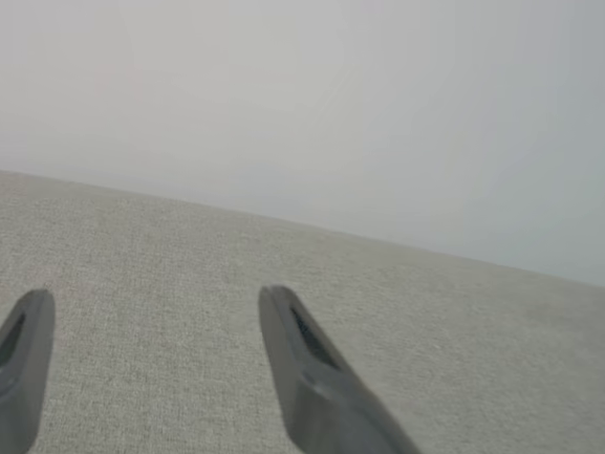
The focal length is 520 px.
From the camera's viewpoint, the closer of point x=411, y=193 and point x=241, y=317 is point x=241, y=317.
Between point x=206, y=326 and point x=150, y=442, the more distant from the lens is point x=206, y=326.
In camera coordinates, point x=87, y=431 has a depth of 221 millimeters.
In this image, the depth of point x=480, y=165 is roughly 693 millimeters.
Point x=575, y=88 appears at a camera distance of 670 millimeters.
